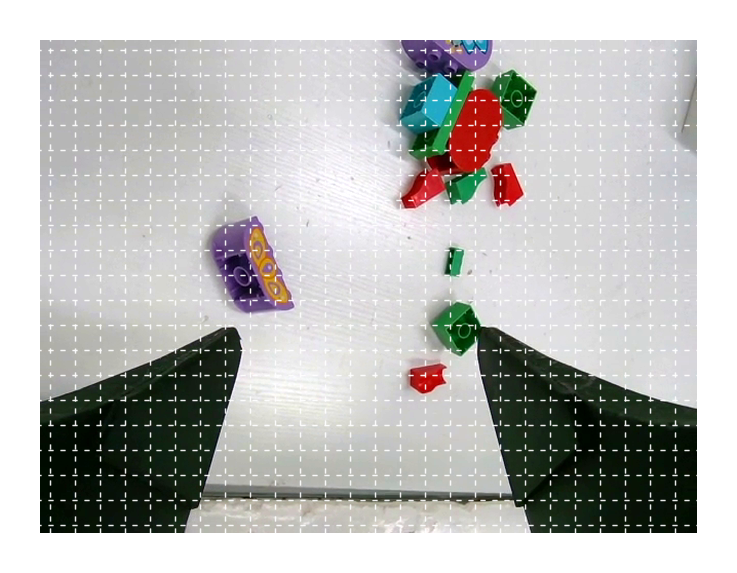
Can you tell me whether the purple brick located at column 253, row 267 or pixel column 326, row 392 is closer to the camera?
the purple brick located at column 253, row 267

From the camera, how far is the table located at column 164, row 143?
23.9 centimeters

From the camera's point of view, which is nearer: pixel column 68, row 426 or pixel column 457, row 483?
pixel column 68, row 426

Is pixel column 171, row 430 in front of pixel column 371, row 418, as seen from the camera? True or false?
true

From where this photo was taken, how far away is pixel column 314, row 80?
27.3 centimeters

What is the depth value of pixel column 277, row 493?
31.5 centimeters

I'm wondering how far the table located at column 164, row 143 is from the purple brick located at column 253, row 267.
9.2 centimeters

